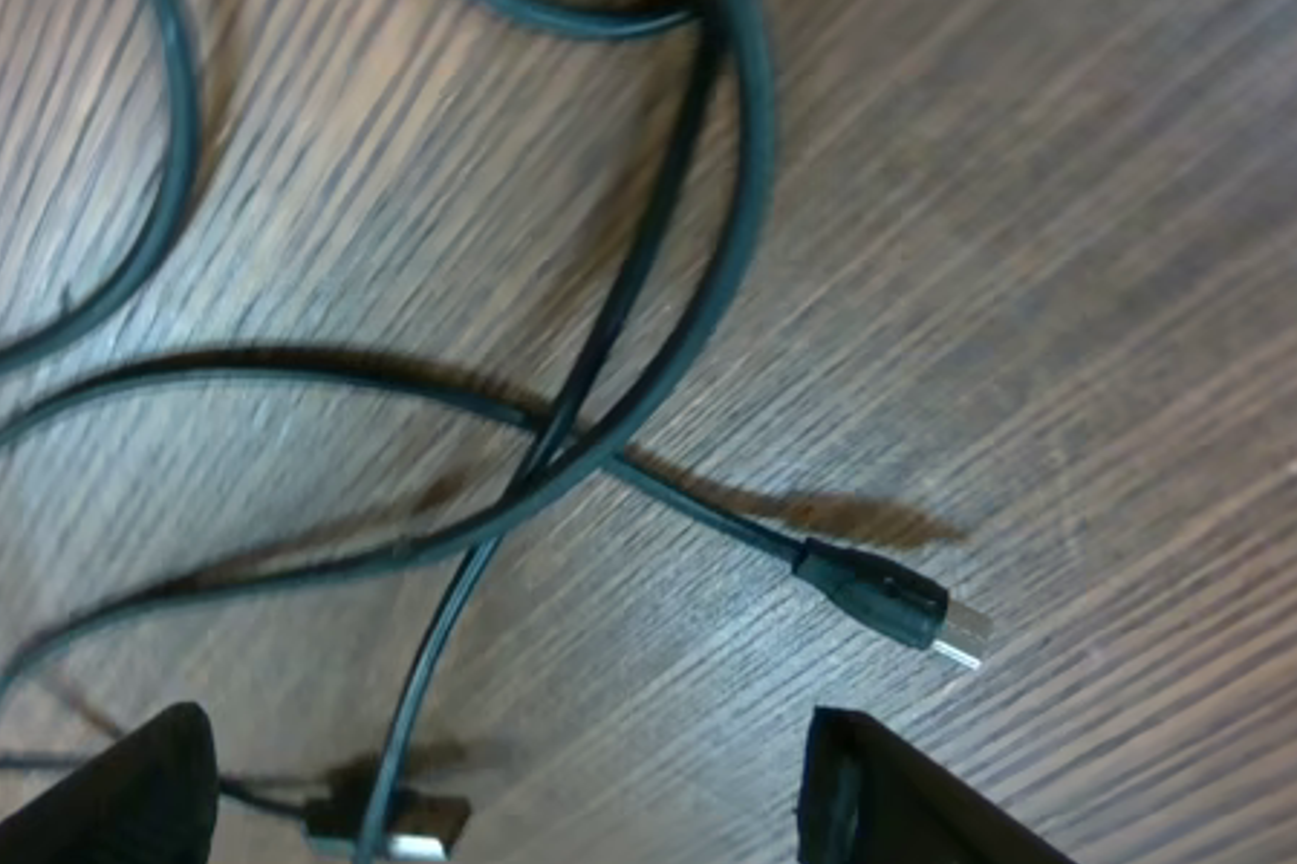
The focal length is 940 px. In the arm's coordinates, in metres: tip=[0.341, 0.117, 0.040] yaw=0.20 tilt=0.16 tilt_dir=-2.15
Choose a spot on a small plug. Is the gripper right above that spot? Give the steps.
Small plug: pixel (882, 593)
Spot straight below the gripper: (560, 483)
Error right in the image: about 0.046 m
Error up in the image: about -0.012 m
Image right, in the arm's axes = (cos(yaw), sin(yaw)) = (cos(0.20), sin(0.20)) = (0.980, 0.199)
Image up, in the arm's axes = (-sin(yaw), cos(yaw)) = (-0.199, 0.980)
Move = error right * image right + error up * image up = 0.046 * (0.980, 0.199) + (-0.012) * (-0.199, 0.980) = (0.047, -0.003) m
Goal = tip + move = (0.341, 0.117) + (0.047, -0.003) = (0.388, 0.114) m
Length of the move = sqrt(0.047^2 + (-0.003)^2) = 0.047 m
Lined up (within 0.02 m)? 0.047 >= 0.02, so no
